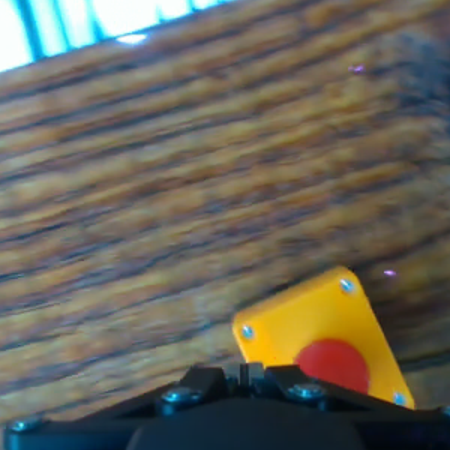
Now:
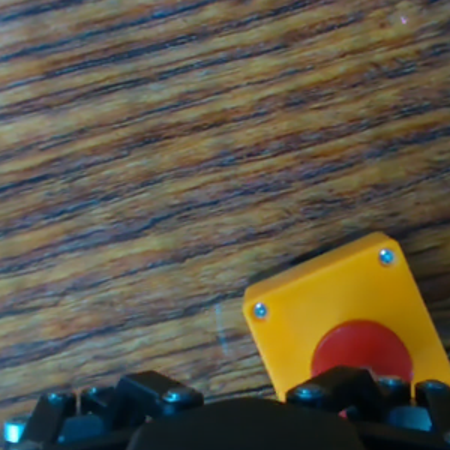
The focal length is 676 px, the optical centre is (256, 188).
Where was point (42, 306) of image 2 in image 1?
[61, 334]
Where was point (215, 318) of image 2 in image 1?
[207, 341]
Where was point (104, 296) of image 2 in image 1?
[113, 324]
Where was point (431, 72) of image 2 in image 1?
[380, 133]
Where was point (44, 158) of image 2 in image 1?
[60, 209]
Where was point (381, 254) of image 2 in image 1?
[343, 284]
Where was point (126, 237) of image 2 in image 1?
[131, 274]
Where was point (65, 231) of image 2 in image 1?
[79, 270]
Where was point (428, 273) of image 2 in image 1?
[383, 299]
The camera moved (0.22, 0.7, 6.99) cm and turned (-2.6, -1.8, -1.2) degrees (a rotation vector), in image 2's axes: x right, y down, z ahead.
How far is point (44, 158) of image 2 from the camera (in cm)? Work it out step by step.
Match in image 1: (60, 209)
Lens distortion: small
Corrected for the turn = (60, 209) rotated by (2.6, 1.8, 1.2) degrees = (83, 174)
Shift in x = 83 - 44 = 39 px
Pixels from centre = 83 - 256 = -173 px
Depth = (focal length × move right - pixels from centre × move ahead) / shift = (676 × 0.22 - (-173) × 6.99) / 39 = (148.72 - (-1209.27)) / 39 = 1357.99 / 39 = 34.8 cm
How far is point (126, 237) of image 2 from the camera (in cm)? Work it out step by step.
Match in image 1: (131, 274)
Lens distortion: small
Corrected for the turn = (131, 274) rotated by (2.6, 1.8, 1.2) degrees = (152, 240)
Shift in x = 152 - 126 = 26 px
Pixels from centre = 152 - 256 = -104 px
Depth = (focal length × move right - pixels from centre × move ahead) / shift = (676 × 0.22 - (-104) × 6.99) / 26 = (148.72 - (-726.96)) / 26 = 875.68 / 26 = 33.7 cm
